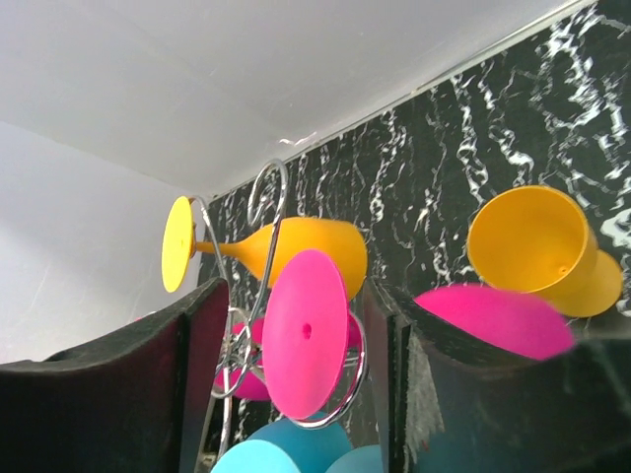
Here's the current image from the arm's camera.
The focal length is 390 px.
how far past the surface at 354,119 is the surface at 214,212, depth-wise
0.310 meters
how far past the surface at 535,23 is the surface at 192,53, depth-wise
0.116 meters
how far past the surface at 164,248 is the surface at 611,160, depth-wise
0.073 meters
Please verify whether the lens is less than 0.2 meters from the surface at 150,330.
yes
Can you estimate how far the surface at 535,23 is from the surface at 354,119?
0.310 meters
